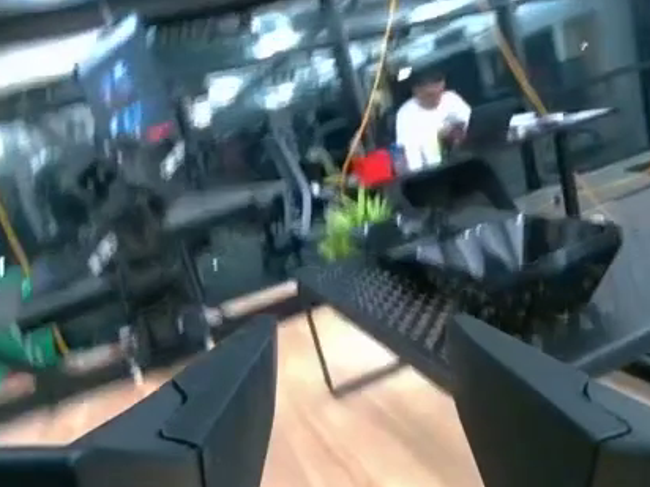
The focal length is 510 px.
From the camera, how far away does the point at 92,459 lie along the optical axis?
0.035 meters

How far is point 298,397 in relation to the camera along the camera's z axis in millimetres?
542

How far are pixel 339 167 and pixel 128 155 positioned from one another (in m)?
2.676

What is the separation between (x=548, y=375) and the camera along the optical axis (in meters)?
0.075

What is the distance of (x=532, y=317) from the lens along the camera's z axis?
0.263m

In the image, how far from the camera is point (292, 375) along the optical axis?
23.46 inches

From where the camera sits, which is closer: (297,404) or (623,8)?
(297,404)

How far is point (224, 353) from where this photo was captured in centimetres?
8.4

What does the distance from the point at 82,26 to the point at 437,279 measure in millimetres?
3274

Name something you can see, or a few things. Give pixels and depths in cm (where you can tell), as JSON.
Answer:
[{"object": "stand", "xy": [439, 303], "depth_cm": 33.4}, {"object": "plate", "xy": [524, 254]}]

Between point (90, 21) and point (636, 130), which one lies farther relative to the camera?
point (636, 130)

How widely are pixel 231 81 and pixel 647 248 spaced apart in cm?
318.8

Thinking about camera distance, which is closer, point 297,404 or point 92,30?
point 297,404

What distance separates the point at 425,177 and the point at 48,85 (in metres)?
2.205

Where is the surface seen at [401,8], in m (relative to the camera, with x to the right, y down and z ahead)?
(0.514, -1.583, 3.452)

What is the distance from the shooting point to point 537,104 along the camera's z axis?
12.318ft

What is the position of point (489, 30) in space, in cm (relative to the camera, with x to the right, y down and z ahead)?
(117.1, -151.5, 364.8)

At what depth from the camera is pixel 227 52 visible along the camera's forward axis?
320.5 centimetres
